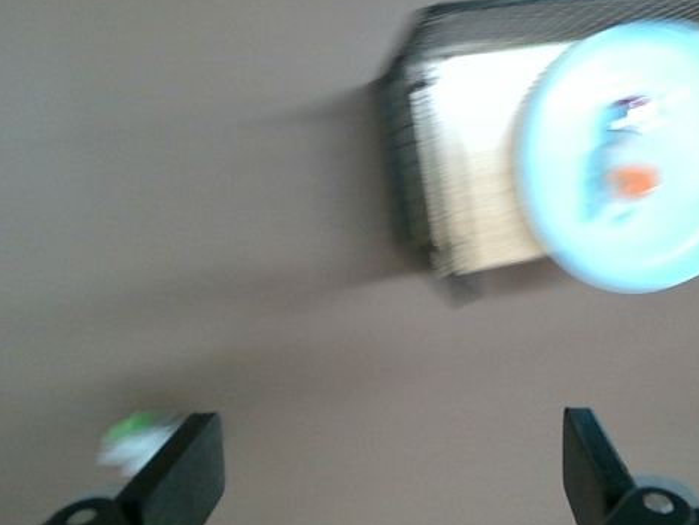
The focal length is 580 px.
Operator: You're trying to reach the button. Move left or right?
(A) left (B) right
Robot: B
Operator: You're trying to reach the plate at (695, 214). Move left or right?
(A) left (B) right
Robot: B
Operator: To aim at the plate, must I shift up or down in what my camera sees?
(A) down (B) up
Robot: B
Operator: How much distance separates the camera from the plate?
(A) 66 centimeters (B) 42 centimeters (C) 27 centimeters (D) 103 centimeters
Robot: B
